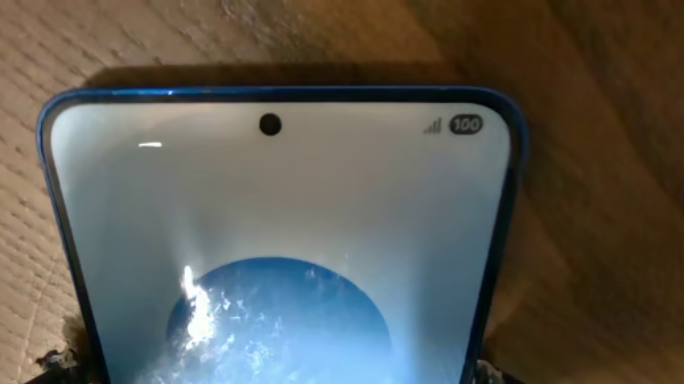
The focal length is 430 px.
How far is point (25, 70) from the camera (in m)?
0.073
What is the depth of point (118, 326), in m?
0.082
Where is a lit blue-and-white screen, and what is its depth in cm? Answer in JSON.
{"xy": [281, 213], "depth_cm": 7.0}
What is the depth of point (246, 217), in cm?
7.1
